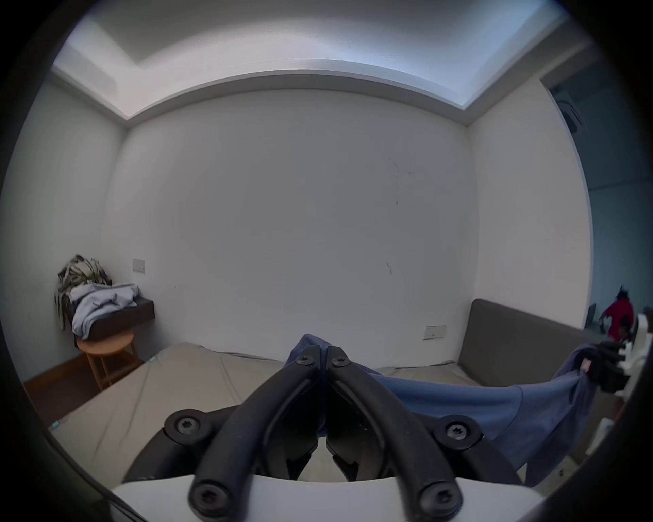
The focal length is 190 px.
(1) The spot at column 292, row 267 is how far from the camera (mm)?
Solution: 1062 mm
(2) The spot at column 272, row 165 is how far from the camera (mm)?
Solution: 1033 mm
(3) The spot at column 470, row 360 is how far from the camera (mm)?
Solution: 925 mm
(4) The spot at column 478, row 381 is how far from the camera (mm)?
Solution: 792 mm
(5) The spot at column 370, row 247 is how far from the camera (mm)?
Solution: 1067 mm
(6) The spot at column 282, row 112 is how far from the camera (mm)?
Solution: 1017 mm
